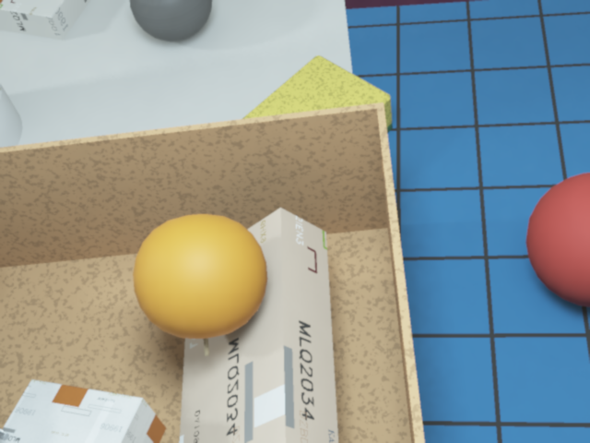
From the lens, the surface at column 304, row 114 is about 46.6 centimetres away.
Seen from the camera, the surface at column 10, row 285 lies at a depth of 57.2 centimetres.
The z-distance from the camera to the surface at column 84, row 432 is 41.6 centimetres.
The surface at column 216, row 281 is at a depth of 40.9 centimetres.
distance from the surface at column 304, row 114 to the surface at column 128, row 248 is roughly 17.5 centimetres
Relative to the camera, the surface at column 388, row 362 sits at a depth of 50.0 centimetres.
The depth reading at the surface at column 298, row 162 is 49.8 centimetres.
